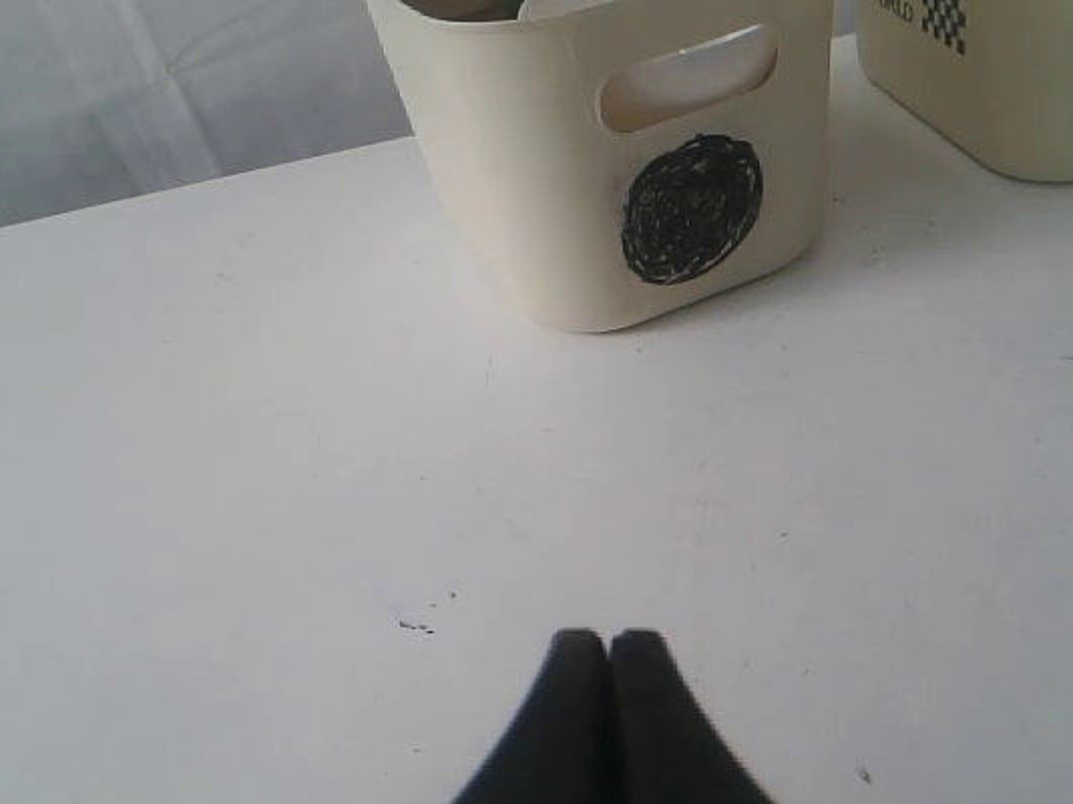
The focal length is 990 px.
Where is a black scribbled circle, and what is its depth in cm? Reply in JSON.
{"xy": [692, 206], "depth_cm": 43.0}
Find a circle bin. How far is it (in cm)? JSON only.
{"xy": [617, 210], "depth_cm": 41.7}
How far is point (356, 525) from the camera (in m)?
0.392
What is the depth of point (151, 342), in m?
0.538
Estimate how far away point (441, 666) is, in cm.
32.7
